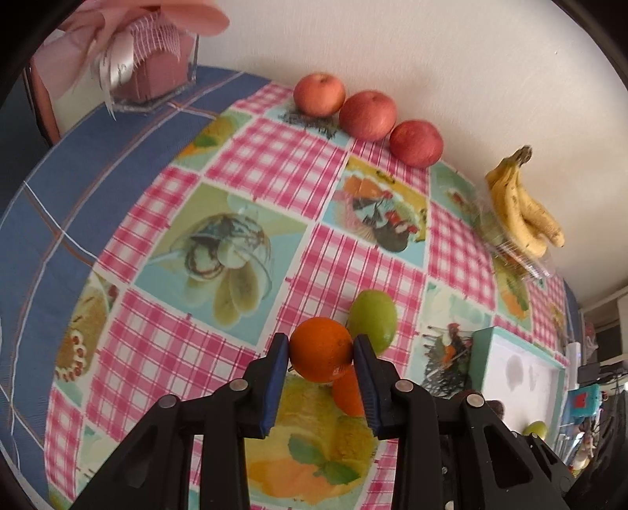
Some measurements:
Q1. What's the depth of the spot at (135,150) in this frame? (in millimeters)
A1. 193 mm

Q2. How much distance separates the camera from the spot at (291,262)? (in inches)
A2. 7.8 in

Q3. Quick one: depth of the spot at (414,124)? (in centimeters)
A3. 25.8 cm

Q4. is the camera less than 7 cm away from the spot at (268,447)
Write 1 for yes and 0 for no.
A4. 0

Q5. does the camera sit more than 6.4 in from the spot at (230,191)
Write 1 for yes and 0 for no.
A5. 1

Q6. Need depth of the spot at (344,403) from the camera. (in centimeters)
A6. 14.7 cm

